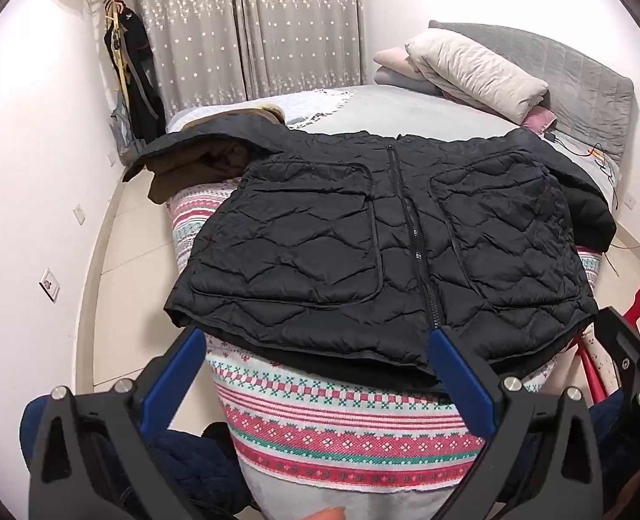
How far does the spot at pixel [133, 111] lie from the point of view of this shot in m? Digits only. 1.487
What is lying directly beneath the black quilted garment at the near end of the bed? A patterned blanket
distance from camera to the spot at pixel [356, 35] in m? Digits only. 2.289
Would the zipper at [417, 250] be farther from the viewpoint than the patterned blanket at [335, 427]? yes
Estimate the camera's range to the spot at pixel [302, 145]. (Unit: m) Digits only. 0.547
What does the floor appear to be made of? The floor appears to be made of pale, glossy tiles.
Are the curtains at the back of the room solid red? No, the curtains are grey with a pattern of small white marks.
